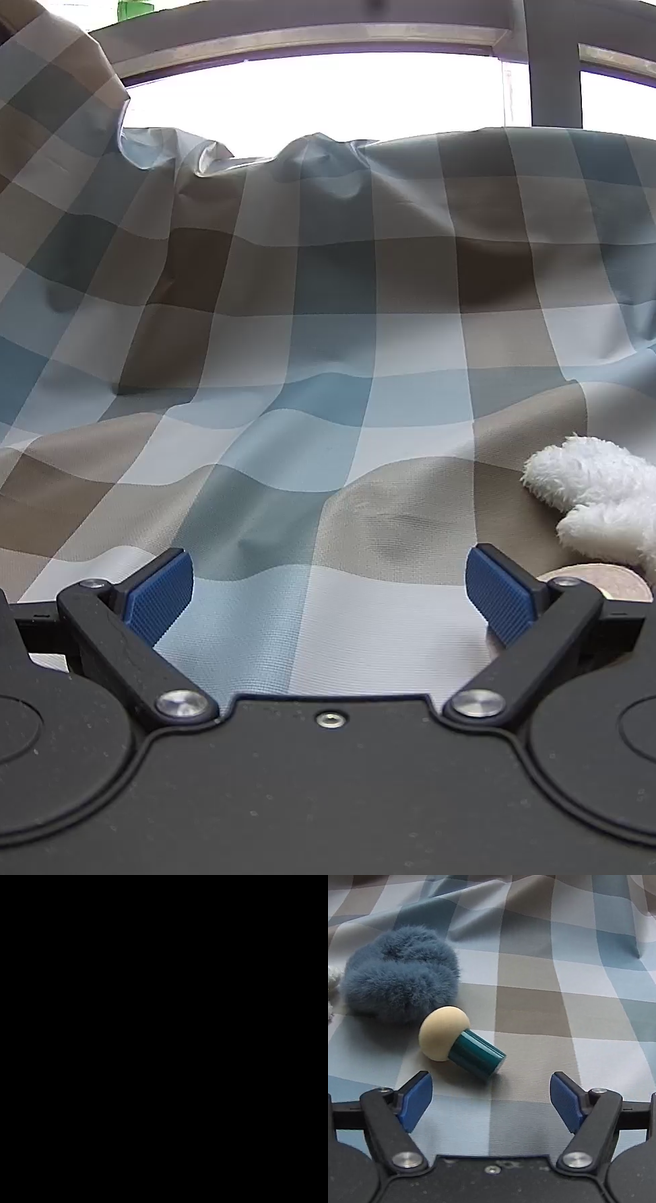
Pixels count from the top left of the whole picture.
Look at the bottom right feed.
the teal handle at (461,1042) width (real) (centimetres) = 2.2
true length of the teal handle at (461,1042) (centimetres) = 3.1
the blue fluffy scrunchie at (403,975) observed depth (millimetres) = 193
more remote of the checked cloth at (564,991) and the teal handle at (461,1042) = checked cloth
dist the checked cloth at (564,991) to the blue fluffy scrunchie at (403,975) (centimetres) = 15.3
